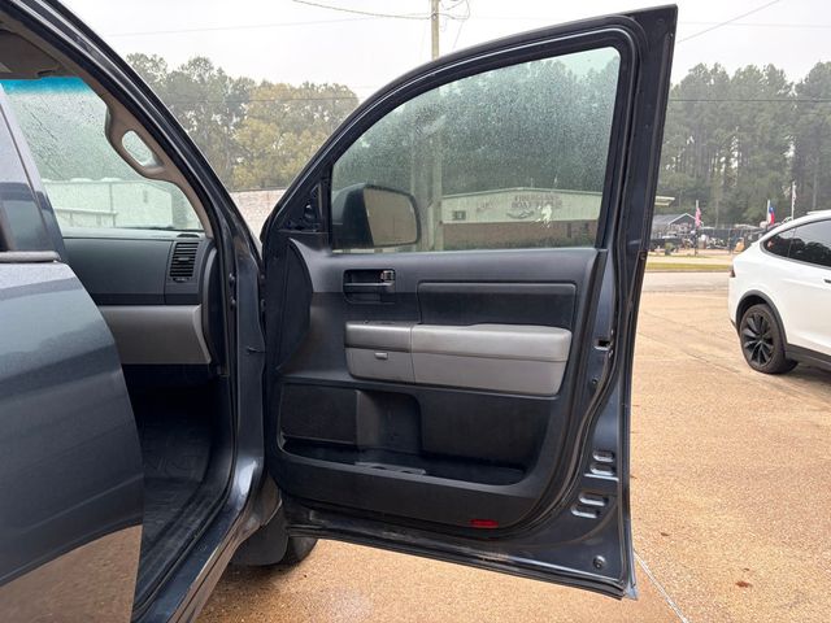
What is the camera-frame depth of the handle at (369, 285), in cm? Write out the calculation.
Edges: (342, 285), (395, 285)
True span across the view ≈ 13.5 cm
Span in pixels = 395 − 342 = 53 px
Focal length ≈ 620 px
Depth = focal length × true span ÷ span in pixels = 620 × 13.5 ÷ 53 = 157.9 cm
